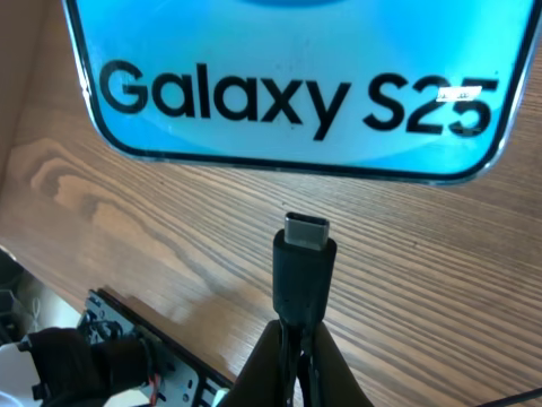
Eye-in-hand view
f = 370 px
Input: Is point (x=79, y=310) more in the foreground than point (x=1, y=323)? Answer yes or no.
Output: Yes.
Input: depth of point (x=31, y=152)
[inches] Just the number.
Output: 28.9
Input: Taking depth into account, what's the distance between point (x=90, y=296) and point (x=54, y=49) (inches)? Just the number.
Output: 19.1
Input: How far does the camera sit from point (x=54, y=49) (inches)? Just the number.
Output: 28.5
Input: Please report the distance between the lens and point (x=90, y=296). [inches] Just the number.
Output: 21.8
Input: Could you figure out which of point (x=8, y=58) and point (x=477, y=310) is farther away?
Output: point (x=8, y=58)
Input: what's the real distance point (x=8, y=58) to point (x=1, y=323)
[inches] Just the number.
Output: 86.6
